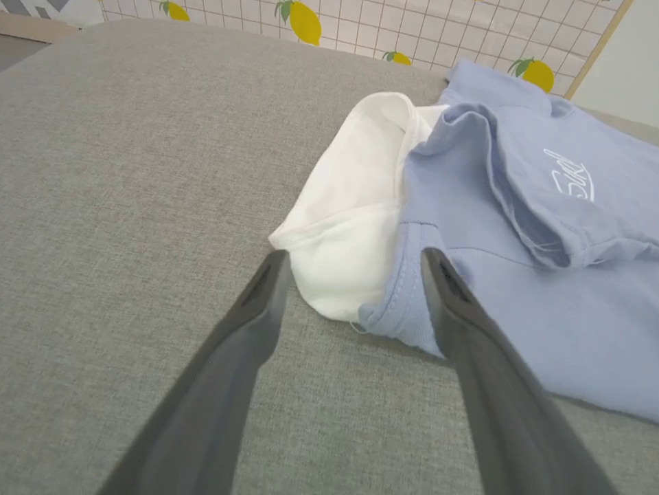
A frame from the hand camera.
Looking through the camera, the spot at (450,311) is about 3 in away.
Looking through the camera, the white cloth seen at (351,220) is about 7 in away.
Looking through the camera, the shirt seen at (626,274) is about 7 in away.
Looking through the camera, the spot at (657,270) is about 8 in away.
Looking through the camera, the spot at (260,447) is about 5 in away.
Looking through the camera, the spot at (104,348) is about 6 in away.
